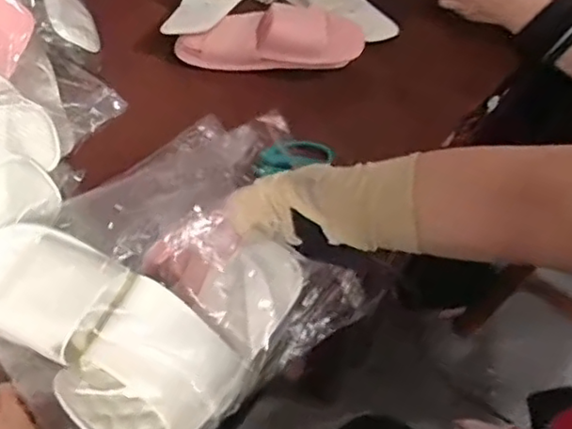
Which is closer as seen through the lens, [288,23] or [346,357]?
[288,23]

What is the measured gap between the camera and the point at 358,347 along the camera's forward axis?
1430 millimetres

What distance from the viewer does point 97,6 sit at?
2.981 feet

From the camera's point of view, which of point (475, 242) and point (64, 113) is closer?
point (475, 242)

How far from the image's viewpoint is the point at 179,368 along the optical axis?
0.487 metres

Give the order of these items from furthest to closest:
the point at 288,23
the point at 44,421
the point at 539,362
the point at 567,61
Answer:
the point at 539,362 > the point at 567,61 > the point at 288,23 > the point at 44,421

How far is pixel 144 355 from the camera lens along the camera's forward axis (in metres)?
0.481

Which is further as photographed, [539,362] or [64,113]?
[539,362]

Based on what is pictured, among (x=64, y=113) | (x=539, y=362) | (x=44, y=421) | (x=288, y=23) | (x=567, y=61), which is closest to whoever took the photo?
(x=44, y=421)

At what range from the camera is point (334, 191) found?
19.96 inches

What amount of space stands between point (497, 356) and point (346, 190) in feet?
3.405

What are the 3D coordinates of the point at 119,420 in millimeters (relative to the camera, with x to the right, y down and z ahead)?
(-131, 162, 468)

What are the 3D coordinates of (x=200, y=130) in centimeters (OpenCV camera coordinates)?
(-9.7, -9.4, 68.0)

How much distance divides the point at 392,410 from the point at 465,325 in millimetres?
239

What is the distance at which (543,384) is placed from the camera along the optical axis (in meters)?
1.408

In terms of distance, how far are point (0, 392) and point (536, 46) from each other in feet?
2.673

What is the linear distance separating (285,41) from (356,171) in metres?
0.357

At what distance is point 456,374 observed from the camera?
4.697 ft

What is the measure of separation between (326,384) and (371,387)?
9.6cm

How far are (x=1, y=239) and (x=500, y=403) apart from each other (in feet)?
3.844

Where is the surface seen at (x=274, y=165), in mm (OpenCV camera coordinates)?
(-17, -57, 715)

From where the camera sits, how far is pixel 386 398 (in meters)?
1.421

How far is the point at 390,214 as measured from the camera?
0.507 meters
